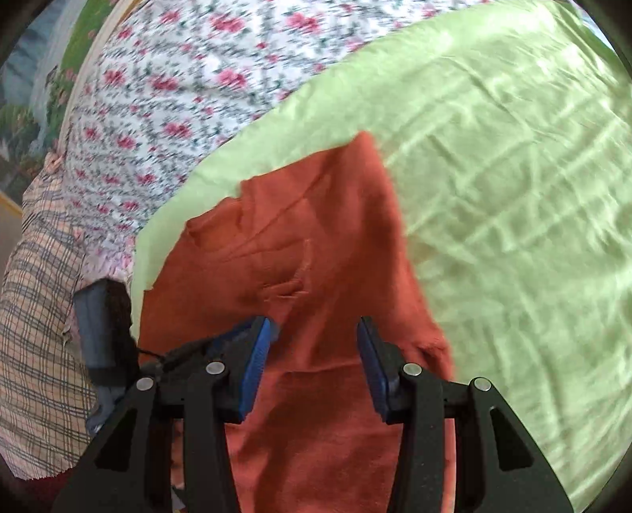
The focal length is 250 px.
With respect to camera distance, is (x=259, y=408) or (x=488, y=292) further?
(x=259, y=408)

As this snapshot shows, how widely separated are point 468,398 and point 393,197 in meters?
0.160

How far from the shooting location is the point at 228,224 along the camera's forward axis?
1.060 ft

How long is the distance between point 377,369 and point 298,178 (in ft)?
0.777

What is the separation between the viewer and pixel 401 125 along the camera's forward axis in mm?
210

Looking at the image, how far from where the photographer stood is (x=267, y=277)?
264 millimetres

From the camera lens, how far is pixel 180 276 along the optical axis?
360mm

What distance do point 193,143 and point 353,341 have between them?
44.0cm

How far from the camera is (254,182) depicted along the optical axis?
0.981ft

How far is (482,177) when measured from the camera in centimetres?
15.0

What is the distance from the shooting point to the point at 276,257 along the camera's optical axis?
26.7 centimetres

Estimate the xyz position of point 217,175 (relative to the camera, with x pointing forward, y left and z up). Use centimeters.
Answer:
(38.2, 16.9, 14.0)

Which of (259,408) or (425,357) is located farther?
(259,408)

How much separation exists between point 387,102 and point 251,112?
9.50 inches

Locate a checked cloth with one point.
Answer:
[40, 316]

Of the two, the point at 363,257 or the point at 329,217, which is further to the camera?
the point at 329,217

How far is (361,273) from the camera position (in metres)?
0.180

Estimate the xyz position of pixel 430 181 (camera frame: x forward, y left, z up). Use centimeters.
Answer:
(18.0, -9.4, 6.2)
